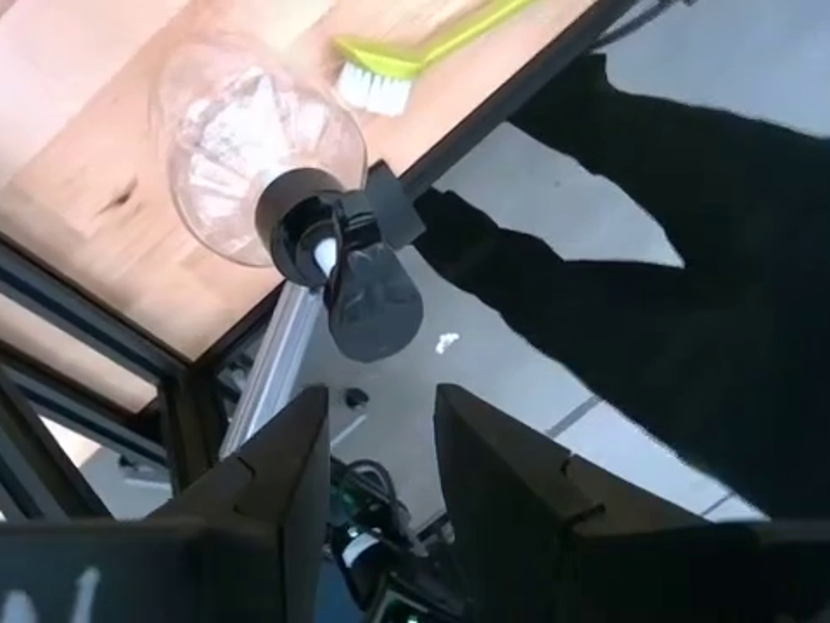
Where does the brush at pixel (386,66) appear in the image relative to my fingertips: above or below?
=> The brush at pixel (386,66) appears above the fingertips in the image.
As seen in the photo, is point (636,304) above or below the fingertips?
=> Point (636,304) appears above the fingertips in the photo.
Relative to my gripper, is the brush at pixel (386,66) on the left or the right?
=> The brush at pixel (386,66) lies to the gripper's right.
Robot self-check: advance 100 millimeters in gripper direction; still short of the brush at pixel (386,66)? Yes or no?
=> Yes.
